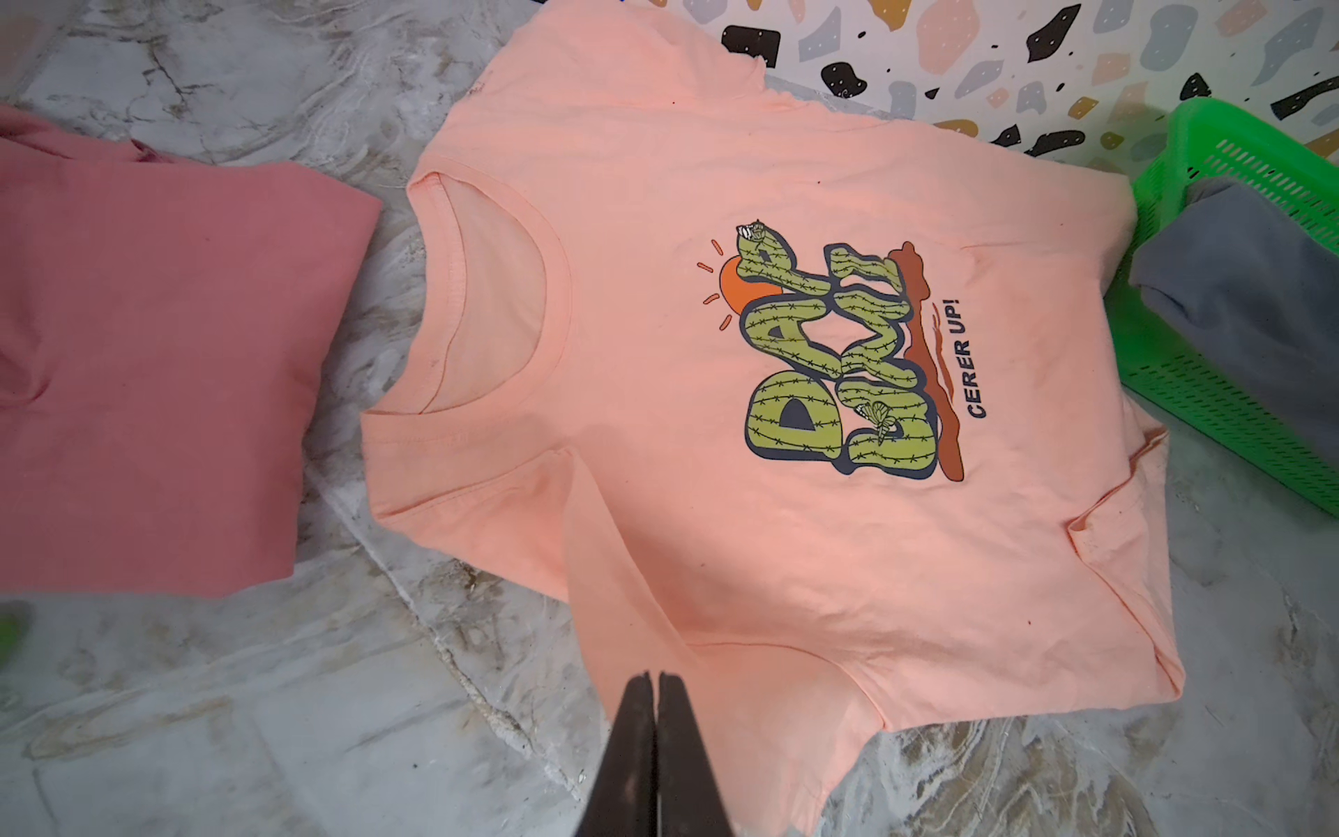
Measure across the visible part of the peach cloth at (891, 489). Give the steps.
Actual span ≈ 57.0 cm
Endpoints: (423, 320), (1170, 590)
Span in the image = √((1170 - 423)² + (590 - 320)²) = 794 px
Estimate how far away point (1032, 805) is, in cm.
28.5
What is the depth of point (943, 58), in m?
0.451
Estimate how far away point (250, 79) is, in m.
0.330
